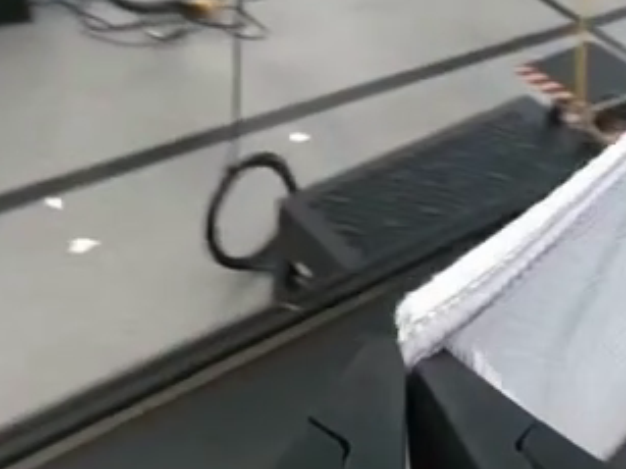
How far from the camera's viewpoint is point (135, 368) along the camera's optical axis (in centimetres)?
44.5

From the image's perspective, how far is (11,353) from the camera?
4.484 ft

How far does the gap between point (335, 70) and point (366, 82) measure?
0.12m

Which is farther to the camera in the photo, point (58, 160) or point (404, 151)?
point (58, 160)

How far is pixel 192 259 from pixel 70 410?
3.875 ft

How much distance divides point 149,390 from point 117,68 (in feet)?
6.10

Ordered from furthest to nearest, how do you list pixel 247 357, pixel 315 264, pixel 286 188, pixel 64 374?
pixel 286 188 → pixel 64 374 → pixel 315 264 → pixel 247 357

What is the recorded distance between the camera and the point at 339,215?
970mm

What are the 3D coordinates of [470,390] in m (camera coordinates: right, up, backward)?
(0.020, -0.020, -0.082)

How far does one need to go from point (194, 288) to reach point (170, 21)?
3.954ft

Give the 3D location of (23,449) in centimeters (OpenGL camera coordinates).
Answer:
(-17.4, -13.0, -40.0)

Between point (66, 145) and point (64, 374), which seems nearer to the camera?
point (64, 374)

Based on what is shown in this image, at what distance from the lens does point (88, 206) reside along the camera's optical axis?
1.69m

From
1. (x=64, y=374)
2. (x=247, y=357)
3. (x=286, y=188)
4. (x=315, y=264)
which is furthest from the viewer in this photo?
(x=286, y=188)

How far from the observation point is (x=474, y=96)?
7.300 feet

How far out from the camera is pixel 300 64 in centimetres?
225.0

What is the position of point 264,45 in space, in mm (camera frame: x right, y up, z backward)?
(-166, 646, -2299)

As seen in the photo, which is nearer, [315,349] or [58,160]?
[315,349]

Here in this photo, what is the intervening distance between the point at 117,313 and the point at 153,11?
1.31m

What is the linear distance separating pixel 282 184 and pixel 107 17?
3.420 ft

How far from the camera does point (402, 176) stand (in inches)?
40.97

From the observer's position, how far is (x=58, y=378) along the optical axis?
1.33 meters

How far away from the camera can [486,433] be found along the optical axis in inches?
2.75
